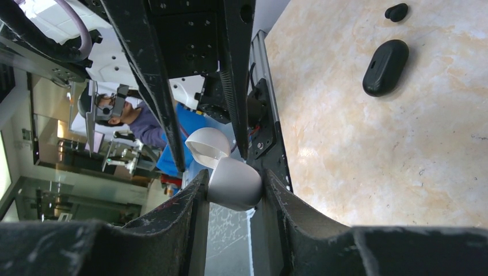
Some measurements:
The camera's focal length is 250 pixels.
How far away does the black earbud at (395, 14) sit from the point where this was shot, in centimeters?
The camera is separated from the black earbud at (395, 14) by 30.0 centimeters.

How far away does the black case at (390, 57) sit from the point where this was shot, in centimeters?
The camera is separated from the black case at (390, 57) by 27.5 centimeters.

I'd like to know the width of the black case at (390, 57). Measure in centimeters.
A gripper closing on the black case at (390, 57) needs an opening of about 3.6 centimeters.

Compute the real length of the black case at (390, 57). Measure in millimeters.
The maximum extent of the black case at (390, 57) is roughly 66 millimeters.

